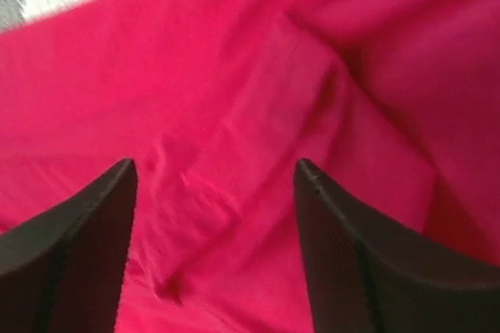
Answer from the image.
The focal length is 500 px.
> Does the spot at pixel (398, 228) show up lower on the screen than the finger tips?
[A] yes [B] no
[A]
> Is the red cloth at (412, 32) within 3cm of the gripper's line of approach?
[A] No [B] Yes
[A]
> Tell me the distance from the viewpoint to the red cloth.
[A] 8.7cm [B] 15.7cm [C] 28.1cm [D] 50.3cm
[B]
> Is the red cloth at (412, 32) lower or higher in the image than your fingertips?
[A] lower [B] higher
[B]
